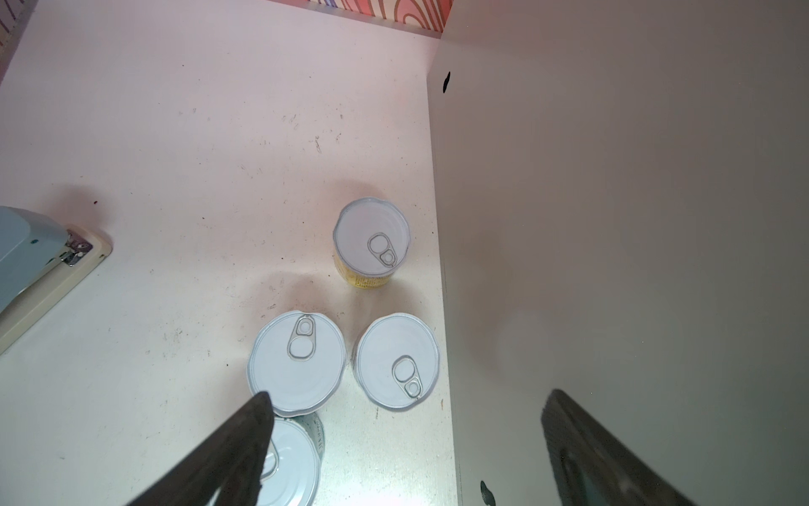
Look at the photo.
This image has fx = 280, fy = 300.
What's the grasp width for the white-lidded can at (397, 359) in millimeters?
=> Best guess: 73 millimeters.
Quick one: depth of the white-lidded can at (397, 359) in millimeters?
=> Close to 243 millimeters.
